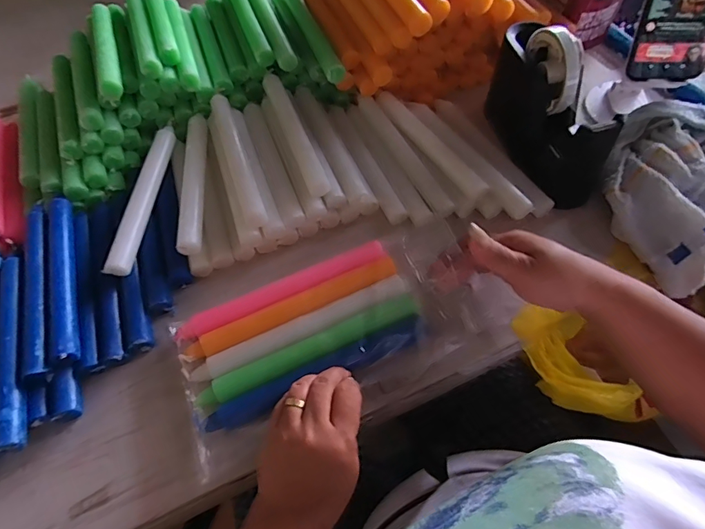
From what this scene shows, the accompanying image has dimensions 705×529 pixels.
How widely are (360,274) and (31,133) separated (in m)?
0.45

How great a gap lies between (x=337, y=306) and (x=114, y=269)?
0.721 ft

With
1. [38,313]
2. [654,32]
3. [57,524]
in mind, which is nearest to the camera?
[57,524]

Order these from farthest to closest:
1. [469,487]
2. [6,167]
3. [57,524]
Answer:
[6,167] > [57,524] > [469,487]

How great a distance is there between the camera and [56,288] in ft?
1.34

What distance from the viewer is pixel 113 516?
344mm

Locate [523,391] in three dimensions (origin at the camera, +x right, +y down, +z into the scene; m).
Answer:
(0.202, 0.151, 0.510)

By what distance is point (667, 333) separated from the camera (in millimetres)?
321

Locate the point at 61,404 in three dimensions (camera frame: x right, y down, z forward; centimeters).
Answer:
(-25.0, 12.0, 37.1)

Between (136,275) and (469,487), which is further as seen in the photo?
(136,275)

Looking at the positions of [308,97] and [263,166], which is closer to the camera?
[263,166]

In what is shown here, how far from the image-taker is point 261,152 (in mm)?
488

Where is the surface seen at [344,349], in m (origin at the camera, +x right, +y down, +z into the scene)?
(-0.007, 0.074, 0.378)

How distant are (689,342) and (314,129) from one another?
409 millimetres

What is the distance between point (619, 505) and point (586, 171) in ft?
1.09

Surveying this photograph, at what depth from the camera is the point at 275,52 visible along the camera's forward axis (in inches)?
20.52

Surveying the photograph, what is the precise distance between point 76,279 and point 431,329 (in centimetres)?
34.8

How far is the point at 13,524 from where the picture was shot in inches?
13.62

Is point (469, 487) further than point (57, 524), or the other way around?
point (57, 524)

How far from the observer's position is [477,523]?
243mm

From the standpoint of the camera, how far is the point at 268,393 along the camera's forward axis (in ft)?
1.22

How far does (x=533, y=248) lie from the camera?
0.33m

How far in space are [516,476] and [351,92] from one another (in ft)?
1.52
